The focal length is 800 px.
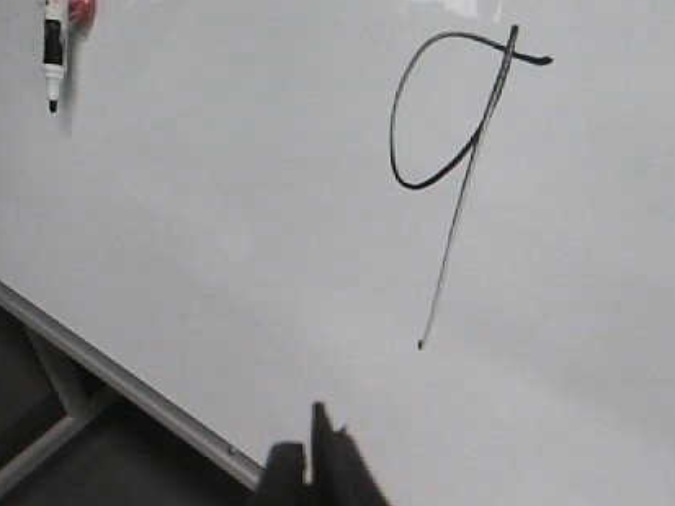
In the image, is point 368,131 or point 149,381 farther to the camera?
point 149,381

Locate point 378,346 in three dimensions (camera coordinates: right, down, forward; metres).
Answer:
(0.022, 0.051, 0.440)

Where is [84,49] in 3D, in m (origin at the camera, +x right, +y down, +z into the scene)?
(-0.172, -0.138, 0.548)

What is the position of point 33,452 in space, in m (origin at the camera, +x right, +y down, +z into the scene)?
(-0.491, 0.323, 1.276)

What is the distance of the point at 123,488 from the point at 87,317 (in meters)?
0.828

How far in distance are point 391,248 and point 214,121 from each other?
14.3cm

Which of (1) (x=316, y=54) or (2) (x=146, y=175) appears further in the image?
(2) (x=146, y=175)

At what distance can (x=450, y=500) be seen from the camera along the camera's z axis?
423 mm

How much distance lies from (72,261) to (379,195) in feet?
0.884

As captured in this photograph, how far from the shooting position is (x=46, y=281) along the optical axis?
606mm

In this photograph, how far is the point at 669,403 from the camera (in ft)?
1.155

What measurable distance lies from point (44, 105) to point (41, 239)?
100mm

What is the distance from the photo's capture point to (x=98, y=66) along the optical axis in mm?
541

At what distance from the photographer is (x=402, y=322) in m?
0.428

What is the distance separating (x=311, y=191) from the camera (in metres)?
0.455

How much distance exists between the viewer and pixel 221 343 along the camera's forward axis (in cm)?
50.7

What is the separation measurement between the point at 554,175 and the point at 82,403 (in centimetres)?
110.7

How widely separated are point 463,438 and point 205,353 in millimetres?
184

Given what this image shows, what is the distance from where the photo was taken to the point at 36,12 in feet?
1.867

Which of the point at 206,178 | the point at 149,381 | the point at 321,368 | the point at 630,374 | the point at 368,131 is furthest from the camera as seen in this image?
the point at 149,381

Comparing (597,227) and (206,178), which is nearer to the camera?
(597,227)

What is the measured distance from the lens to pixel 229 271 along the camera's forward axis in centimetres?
49.6

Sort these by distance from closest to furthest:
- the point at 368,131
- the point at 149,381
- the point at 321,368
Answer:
the point at 368,131 < the point at 321,368 < the point at 149,381
